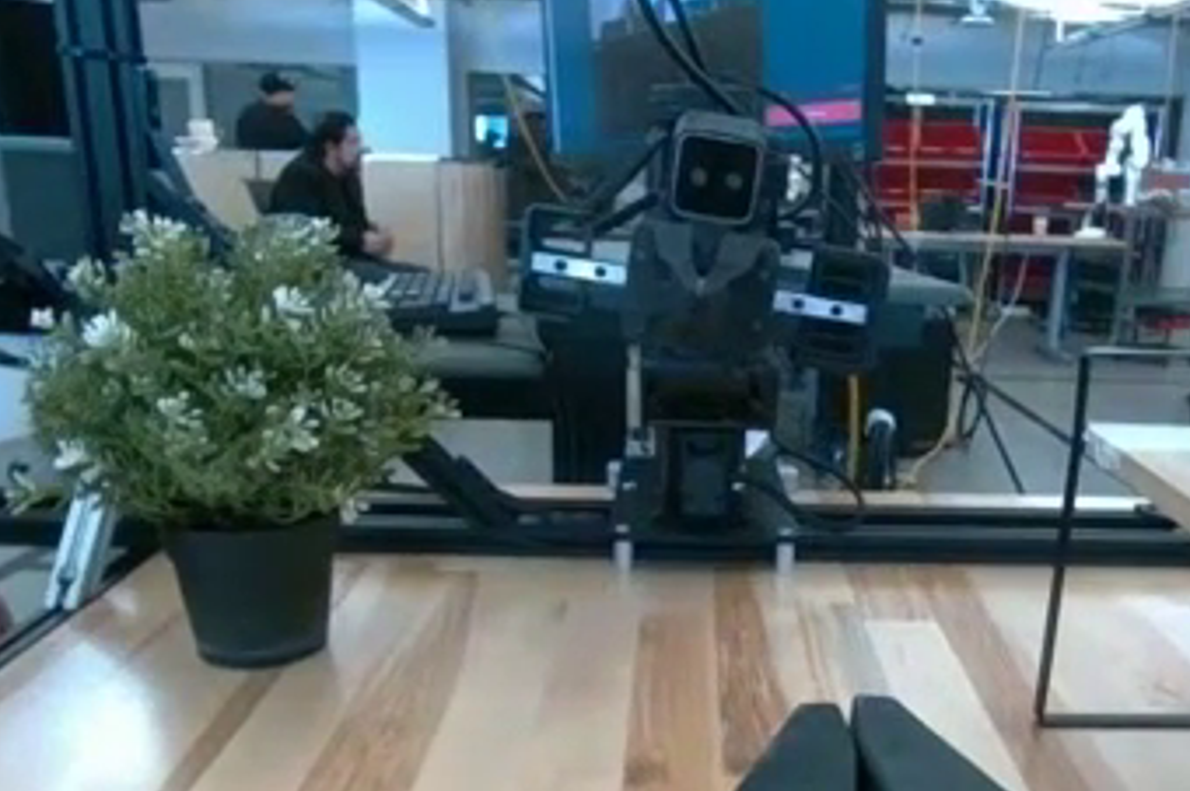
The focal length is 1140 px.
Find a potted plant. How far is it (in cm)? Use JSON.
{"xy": [236, 400], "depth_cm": 50.0}
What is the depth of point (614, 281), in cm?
58.1
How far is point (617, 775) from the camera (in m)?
0.492
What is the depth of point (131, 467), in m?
0.509
